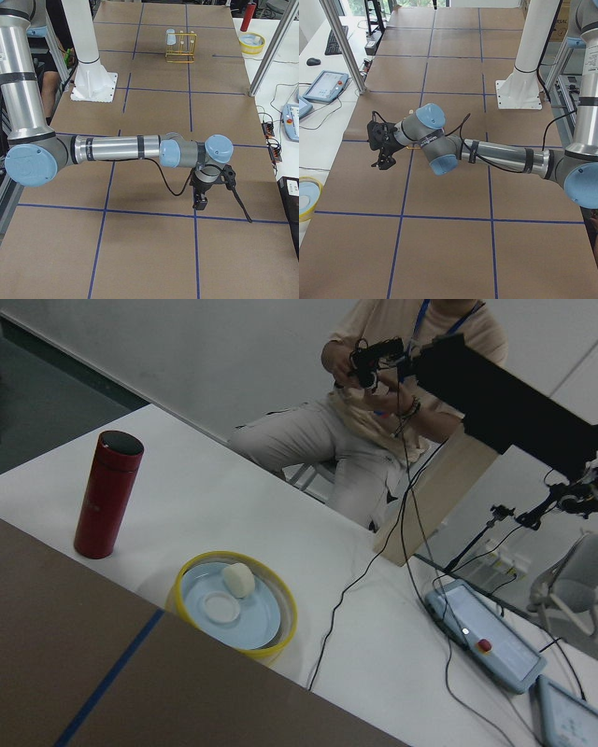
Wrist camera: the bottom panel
1. the yellow-rimmed bowl at (287, 601) further from lens than point (523, 393)
Reply YES or NO.
NO
2. how far apart point (314, 422) and point (523, 393)
679mm
3. Tell me the distance from the viewpoint to the red flask at (107, 495).
652mm
4. What's the camera's distance to point (66, 683)?
467mm
